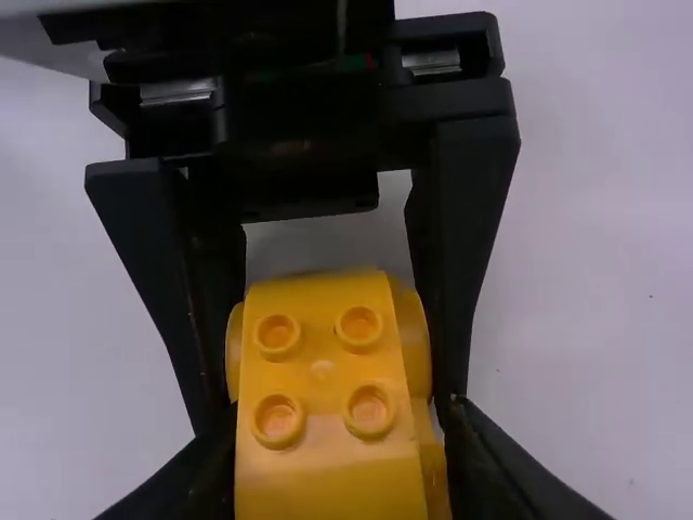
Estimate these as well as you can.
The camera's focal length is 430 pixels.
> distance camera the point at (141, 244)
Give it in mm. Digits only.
97
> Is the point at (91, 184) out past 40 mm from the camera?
yep
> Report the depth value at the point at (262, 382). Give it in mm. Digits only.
83
